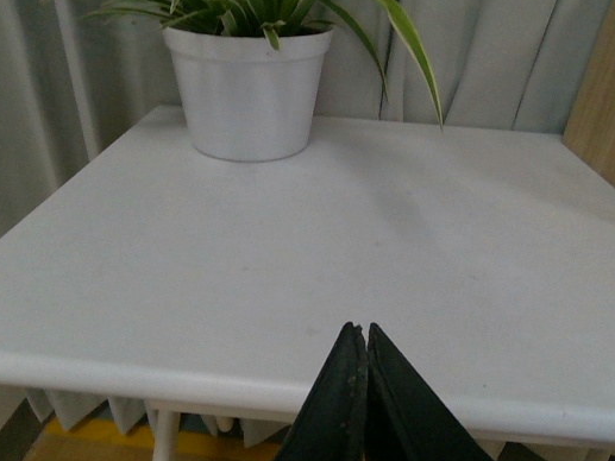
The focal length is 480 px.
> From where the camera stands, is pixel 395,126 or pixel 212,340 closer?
Pixel 212,340
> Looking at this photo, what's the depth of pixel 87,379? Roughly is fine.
27 centimetres
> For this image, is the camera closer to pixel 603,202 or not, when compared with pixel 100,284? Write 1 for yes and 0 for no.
0
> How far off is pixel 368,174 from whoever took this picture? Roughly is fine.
52 centimetres
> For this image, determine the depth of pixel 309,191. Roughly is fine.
48 centimetres
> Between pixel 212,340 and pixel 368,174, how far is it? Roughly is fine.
29 centimetres
